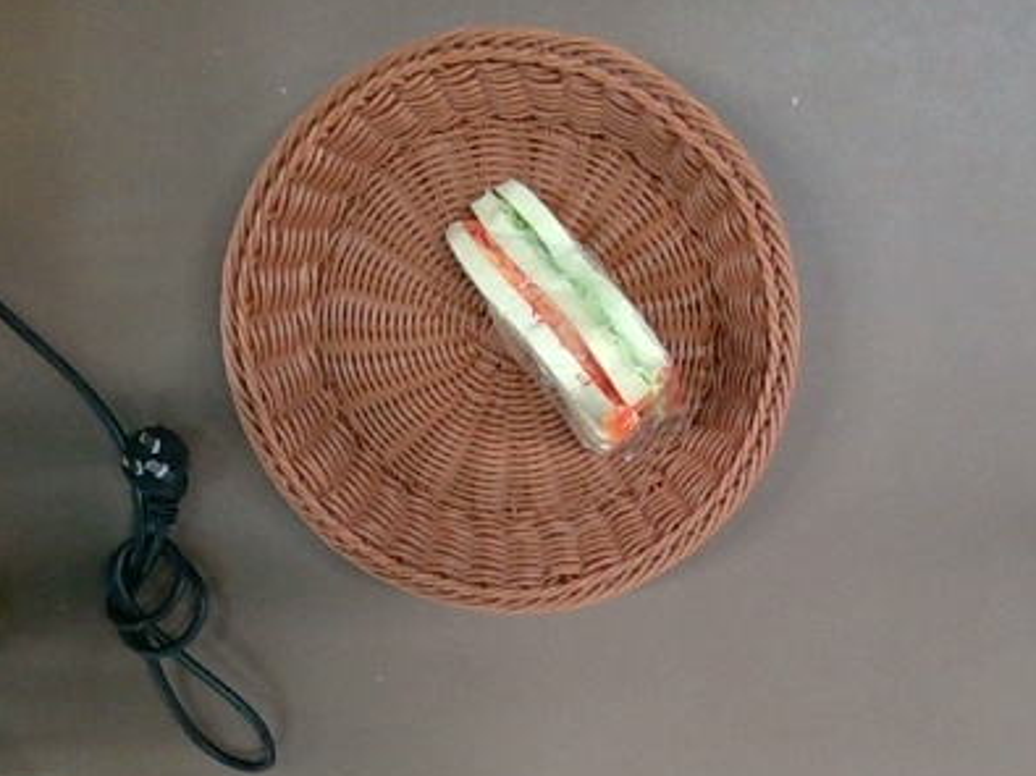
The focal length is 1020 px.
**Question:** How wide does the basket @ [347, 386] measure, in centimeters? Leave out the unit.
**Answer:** 29.0

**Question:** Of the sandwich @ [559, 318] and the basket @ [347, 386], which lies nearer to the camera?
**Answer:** sandwich

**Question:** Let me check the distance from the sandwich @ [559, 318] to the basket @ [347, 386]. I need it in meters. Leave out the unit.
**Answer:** 0.154

